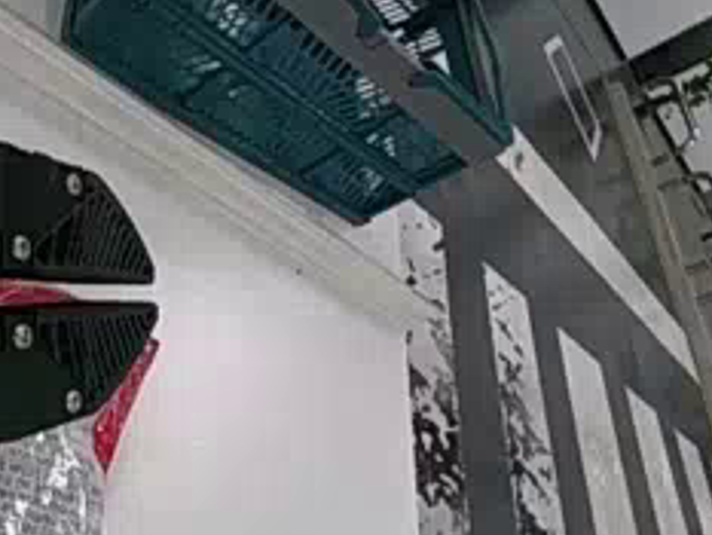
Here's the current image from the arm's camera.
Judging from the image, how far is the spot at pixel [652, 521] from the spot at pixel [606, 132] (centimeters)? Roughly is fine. It's about 439 cm.
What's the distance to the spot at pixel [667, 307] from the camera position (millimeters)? Its depth is about 6039 mm.
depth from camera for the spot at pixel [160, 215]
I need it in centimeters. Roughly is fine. 42 cm.
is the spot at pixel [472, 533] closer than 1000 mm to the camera no
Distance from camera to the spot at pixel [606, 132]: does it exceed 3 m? yes
